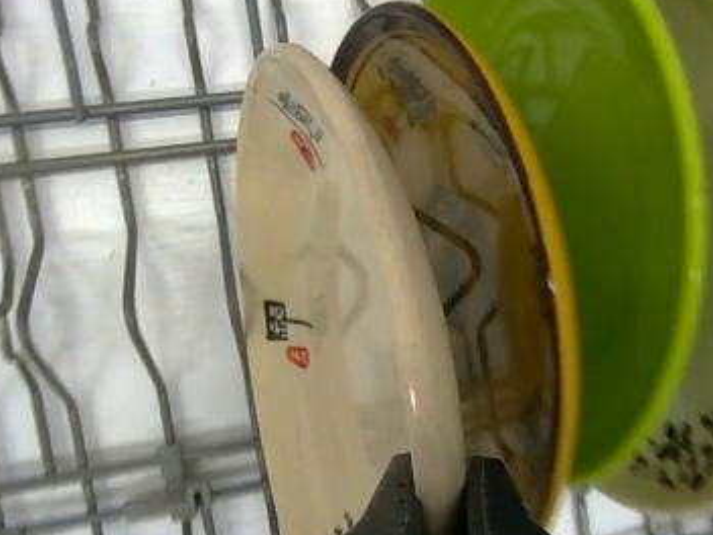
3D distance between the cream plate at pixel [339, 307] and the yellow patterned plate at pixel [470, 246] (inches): 1.3
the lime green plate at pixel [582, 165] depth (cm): 18.1
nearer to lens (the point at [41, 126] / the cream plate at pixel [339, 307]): cream plate at pixel [339, 307]
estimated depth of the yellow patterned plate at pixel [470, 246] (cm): 18.4
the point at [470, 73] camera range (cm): 16.7
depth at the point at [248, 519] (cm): 27.8
